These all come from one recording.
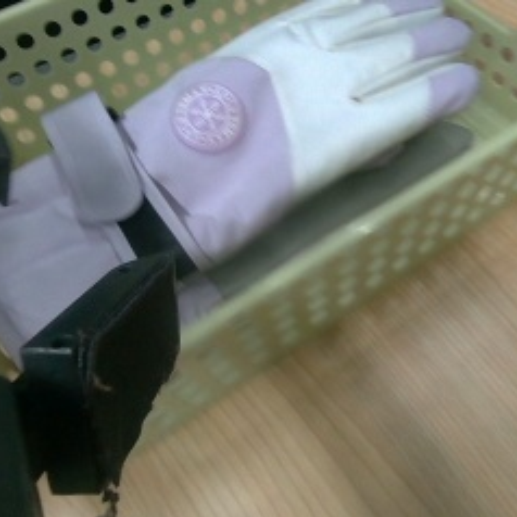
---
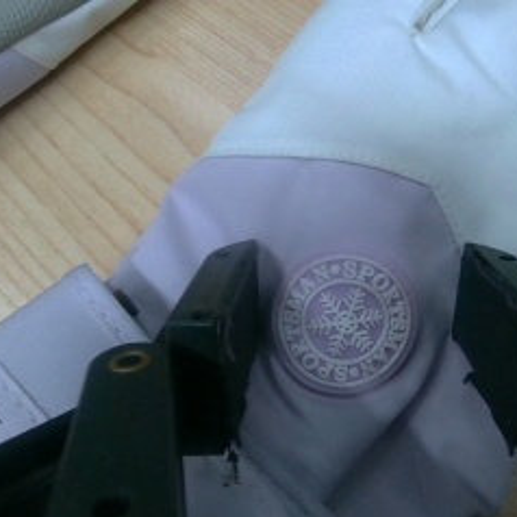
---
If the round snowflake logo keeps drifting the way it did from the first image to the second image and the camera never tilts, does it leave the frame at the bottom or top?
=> bottom
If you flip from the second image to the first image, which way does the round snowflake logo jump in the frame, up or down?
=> up
